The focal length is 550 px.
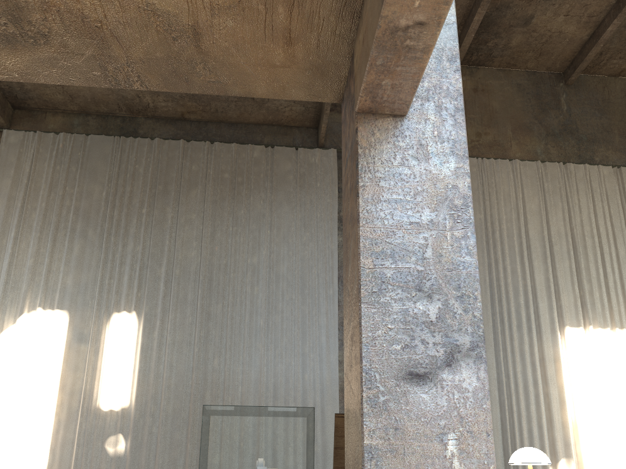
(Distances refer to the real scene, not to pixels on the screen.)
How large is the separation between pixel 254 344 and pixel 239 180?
12.8ft

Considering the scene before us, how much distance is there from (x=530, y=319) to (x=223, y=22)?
10563 mm

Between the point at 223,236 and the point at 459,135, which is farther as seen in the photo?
the point at 223,236

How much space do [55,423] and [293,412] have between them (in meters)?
39.1

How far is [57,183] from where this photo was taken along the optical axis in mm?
12600

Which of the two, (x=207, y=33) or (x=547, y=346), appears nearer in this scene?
(x=207, y=33)

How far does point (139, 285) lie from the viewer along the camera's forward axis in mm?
11725

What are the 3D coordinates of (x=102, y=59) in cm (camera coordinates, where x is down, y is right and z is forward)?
(-120, -146, 403)

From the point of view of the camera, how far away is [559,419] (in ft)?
37.3

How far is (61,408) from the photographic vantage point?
10526 mm

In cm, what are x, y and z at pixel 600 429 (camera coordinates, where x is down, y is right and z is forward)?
(413, 613, 1137)

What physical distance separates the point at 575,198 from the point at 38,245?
12443 millimetres

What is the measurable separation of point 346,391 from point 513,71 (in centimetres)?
1402

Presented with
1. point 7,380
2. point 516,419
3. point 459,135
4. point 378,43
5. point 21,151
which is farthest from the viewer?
point 21,151

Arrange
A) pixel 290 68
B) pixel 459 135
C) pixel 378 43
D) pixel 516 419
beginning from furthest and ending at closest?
pixel 516 419 → pixel 290 68 → pixel 459 135 → pixel 378 43

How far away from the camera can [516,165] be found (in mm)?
13898

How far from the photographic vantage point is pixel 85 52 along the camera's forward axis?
13.0ft

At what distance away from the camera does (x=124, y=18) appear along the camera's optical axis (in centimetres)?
370

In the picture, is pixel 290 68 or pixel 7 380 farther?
pixel 7 380

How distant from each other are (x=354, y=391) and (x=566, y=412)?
10.2 m

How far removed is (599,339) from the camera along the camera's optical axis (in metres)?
12.2

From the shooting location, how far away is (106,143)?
1311cm

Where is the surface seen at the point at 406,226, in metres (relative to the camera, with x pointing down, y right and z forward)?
(-0.05, 0.56, 3.36)
